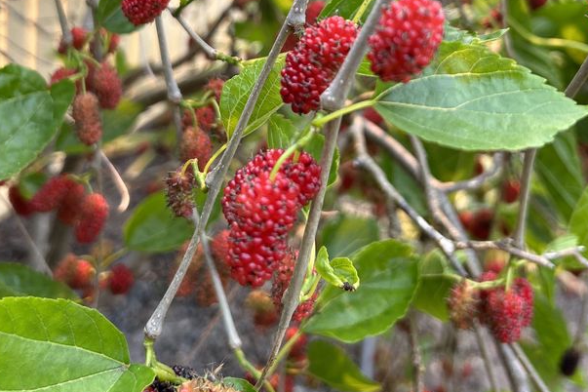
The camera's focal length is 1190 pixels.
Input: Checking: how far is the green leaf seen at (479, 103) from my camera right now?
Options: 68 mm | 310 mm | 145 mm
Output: 310 mm
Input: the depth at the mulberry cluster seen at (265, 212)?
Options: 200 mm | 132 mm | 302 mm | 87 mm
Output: 302 mm
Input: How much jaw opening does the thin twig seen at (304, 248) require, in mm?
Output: 3 mm
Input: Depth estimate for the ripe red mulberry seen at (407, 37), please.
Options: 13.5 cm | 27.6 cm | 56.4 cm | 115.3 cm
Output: 27.6 cm
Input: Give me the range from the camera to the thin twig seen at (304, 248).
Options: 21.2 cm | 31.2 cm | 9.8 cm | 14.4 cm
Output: 31.2 cm
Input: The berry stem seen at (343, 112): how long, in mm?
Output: 17 mm
